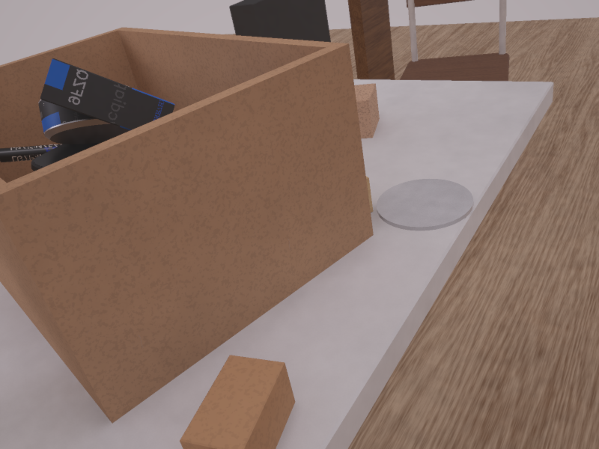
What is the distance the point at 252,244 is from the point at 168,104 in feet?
0.391

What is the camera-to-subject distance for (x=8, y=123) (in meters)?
0.596

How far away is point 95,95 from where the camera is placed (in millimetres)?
374

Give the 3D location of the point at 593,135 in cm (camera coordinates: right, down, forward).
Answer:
(138.9, -41.9, 255.6)

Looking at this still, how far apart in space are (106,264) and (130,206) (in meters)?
0.037

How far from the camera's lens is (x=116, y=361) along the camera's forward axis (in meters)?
0.342

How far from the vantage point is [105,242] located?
0.314 meters

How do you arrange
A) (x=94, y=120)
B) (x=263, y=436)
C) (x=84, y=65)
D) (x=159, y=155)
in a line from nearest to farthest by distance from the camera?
(x=263, y=436)
(x=159, y=155)
(x=94, y=120)
(x=84, y=65)

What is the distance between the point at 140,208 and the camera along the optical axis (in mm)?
322

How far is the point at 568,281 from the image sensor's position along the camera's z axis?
1748mm

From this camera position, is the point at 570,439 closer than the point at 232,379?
No

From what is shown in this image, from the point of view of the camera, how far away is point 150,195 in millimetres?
324

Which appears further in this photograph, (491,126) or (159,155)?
(491,126)

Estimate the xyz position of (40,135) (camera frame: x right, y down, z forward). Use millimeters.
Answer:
(-298, -103, 621)

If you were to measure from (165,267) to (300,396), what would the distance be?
12.0 centimetres

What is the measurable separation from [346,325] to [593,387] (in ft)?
4.235

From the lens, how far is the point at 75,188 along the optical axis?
0.293 metres
